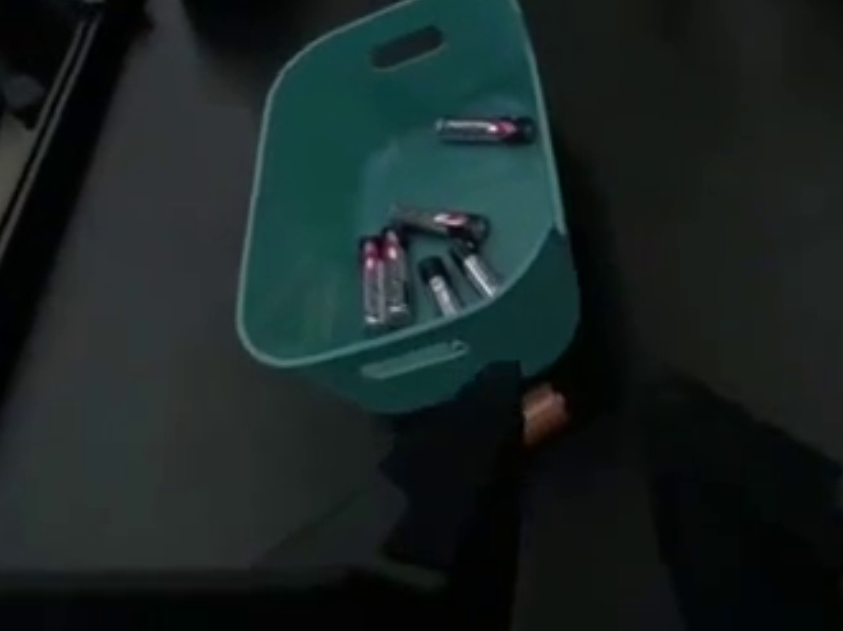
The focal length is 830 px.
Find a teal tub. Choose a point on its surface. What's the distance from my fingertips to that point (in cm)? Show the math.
Where the fingertips would meet: at (577, 399), depth ~ 11.0 cm
Teal tub: at (430, 60), depth ~ 33.8 cm
Ahead = object depth - fingertip depth = 33.8 - 11.0 = 22.8 cm
Right of the fingertips ~ -3.9 cm
Down from the fingertips ~ -9.9 cm
Total distance = sqrt(ahead**2 + right**2 + down**2) = sqrt(22.8**2 + (-3.9)**2 + (-9.9)**2) = 25.2 cm
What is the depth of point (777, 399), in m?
0.24
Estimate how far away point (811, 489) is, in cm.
7.0
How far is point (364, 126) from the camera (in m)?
0.35
